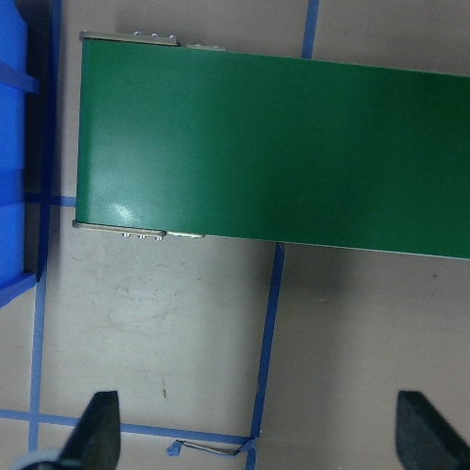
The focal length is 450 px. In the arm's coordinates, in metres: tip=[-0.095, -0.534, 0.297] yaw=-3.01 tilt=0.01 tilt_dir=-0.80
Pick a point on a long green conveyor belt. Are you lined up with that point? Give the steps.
Long green conveyor belt: at (206, 142)
Where the gripper would land: (242, 261)
Error right in the image ≈ -0.030 m
Error up in the image ≈ 0.113 m
Image right, in the arm's axes = (cos(yaw), sin(yaw)) = (cos(-3.01), sin(-3.01)) = (-0.991, -0.131)
Image up, in the arm's axes = (-sin(yaw), cos(yaw)) = (0.131, -0.991)
Move = error right × image right + error up × image up = -0.030 × (-0.991, -0.131) + 0.113 × (0.131, -0.991) = (0.045, -0.108) m
New position = tip + move = (-0.095, -0.534) + (0.045, -0.108) = (-0.050, -0.642) m
Distance to move = √(0.045² + (-0.108)²) = 0.117 m
Lined up (within 0.02 m)? 0.117 ≥ 0.02, so no
